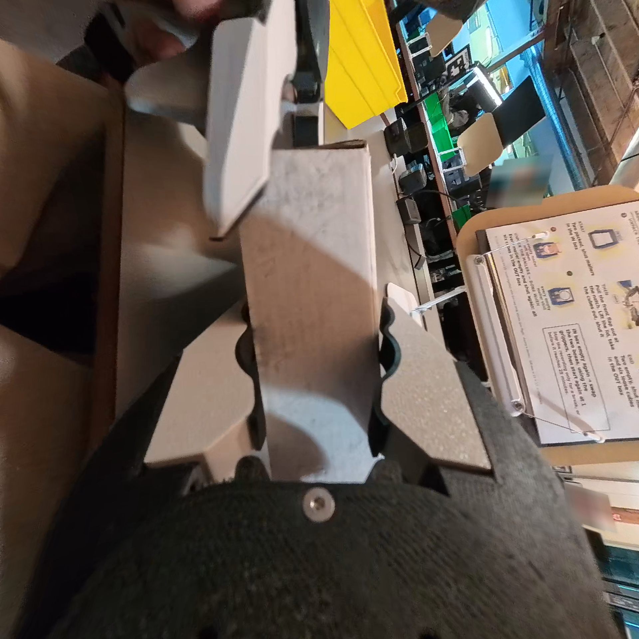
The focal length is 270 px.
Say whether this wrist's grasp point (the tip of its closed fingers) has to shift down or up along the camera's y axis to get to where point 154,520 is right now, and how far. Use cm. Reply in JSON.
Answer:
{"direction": "down", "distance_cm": 5.0}

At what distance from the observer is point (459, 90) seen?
7.122 ft

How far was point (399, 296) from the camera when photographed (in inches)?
19.57

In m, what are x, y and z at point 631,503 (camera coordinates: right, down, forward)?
(5.399, 3.184, 4.634)

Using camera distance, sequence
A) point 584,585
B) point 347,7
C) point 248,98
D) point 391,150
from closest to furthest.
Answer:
point 584,585 → point 248,98 → point 347,7 → point 391,150

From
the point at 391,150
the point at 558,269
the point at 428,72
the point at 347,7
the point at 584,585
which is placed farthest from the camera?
the point at 428,72

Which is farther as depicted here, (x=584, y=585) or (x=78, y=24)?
(x=78, y=24)

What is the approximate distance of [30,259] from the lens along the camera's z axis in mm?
210

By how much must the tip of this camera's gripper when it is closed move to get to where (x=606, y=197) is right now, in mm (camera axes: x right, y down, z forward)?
(382, -148, 204)

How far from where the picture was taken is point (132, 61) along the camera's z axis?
142 mm

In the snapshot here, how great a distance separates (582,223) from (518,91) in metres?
1.94

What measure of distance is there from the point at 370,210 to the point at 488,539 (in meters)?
0.10

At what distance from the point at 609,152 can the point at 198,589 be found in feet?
25.08

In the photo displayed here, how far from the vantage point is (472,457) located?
6.2 centimetres

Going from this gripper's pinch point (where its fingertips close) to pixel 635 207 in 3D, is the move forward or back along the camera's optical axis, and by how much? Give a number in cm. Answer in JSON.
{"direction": "forward", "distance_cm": 19.5}

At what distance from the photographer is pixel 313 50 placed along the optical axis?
13.3cm

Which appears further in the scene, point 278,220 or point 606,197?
point 606,197

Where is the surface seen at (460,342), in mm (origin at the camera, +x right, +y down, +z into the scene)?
(1146, 188, 2185)

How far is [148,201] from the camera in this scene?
0.520 feet

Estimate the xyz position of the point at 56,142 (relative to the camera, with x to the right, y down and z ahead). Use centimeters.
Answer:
(-20.3, -13.6, 20.7)

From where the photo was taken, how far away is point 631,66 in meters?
4.10

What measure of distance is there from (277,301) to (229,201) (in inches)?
1.54

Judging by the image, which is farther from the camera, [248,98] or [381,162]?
[381,162]

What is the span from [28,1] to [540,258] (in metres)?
1.23

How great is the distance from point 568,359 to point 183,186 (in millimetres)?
446

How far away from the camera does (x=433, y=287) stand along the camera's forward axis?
214.5cm

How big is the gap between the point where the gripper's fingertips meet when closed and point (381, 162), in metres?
0.60
